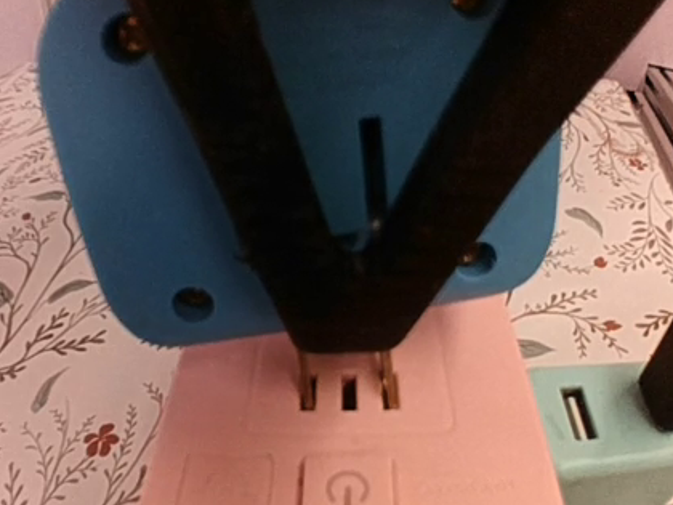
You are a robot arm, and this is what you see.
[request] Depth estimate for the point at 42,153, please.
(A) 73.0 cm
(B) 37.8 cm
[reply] B
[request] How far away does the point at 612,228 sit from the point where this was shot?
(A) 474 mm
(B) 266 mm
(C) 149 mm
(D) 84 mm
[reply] B
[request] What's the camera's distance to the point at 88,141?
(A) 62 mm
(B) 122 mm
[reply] A
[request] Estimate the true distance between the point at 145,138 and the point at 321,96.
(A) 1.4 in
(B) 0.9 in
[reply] B
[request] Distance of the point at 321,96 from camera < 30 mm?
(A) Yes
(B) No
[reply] B
